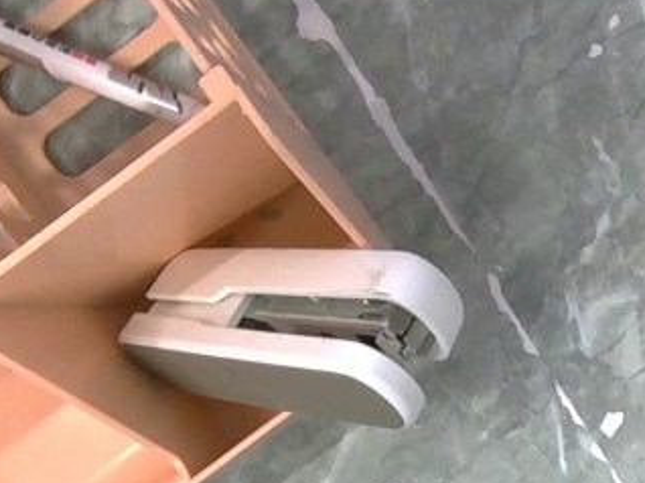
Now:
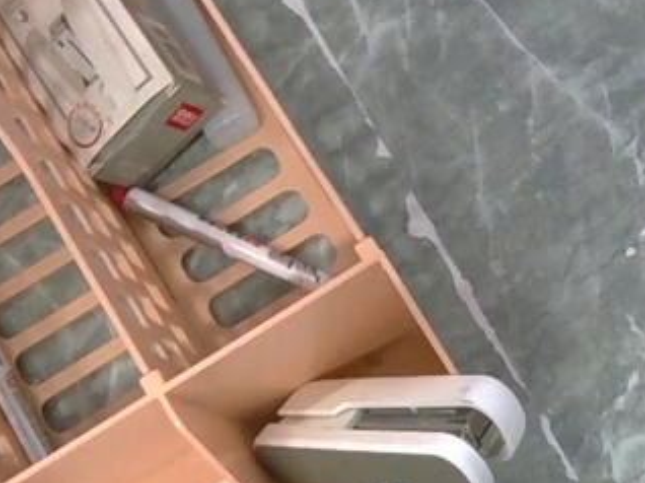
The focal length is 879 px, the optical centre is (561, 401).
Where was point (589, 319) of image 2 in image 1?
[544, 146]
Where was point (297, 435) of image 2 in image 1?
[168, 332]
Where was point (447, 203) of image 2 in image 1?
out of view
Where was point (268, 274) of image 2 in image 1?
[115, 102]
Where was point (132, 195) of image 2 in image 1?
out of view
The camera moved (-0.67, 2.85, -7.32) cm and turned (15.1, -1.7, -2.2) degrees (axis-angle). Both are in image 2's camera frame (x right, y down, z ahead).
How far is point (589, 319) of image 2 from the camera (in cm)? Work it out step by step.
Same point in image 1: (544, 146)
Lens distortion: small
Without the rotation = (544, 146) rotated by (-15.1, 1.7, 2.2) degrees = (575, 384)
Shift in y = 384 − 319 = 65 px
Pixels from centre = 384 − 401 = -17 px
Depth = (focal length × move down − pixels from centre × move ahead) ÷ shift = (879 × 2.85 − (-17) × (-7.32)) ÷ 65 = (2505.15 − 124.44) ÷ 65 = 2380.71 ÷ 65 = 36.6 cm
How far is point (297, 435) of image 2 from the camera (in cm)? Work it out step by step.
Same point in image 1: (168, 332)
Lens distortion: small
Without the rotation = (168, 332) rotated by (-15.1, 1.7, 2.2) degrees = (193, 550)
Shift in y = 550 − 435 = 115 px
Pixels from centre = 550 − 401 = 149 px
Depth = (focal length × move down − pixels from centre × move ahead) ÷ shift = (879 × 2.85 − 149 × (-7.32)) ÷ 115 = (2505.15 − (-1090.68)) ÷ 115 = 3595.83 ÷ 115 = 31.3 cm
